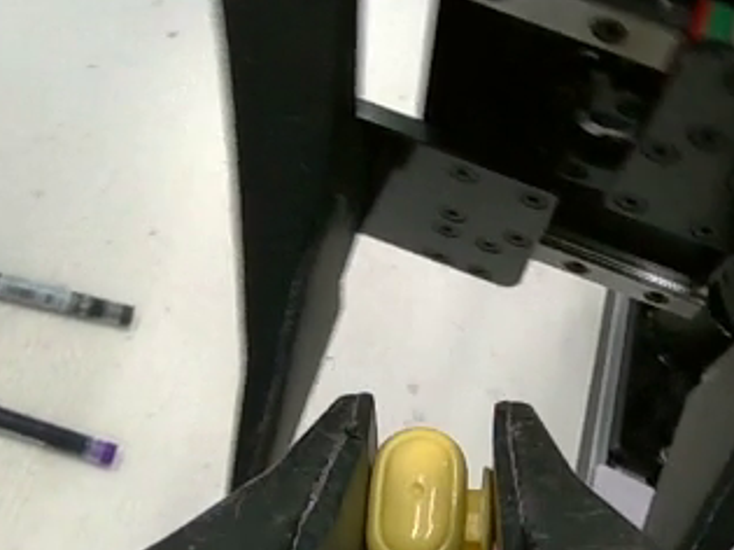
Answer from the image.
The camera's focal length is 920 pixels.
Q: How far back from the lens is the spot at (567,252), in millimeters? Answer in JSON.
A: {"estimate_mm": 209}
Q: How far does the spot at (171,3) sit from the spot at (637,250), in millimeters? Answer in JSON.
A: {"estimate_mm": 399}
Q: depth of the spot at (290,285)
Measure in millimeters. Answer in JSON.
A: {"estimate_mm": 168}
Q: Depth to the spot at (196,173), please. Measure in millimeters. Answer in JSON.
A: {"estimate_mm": 492}
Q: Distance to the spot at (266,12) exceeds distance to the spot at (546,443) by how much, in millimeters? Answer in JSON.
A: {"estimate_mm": 20}
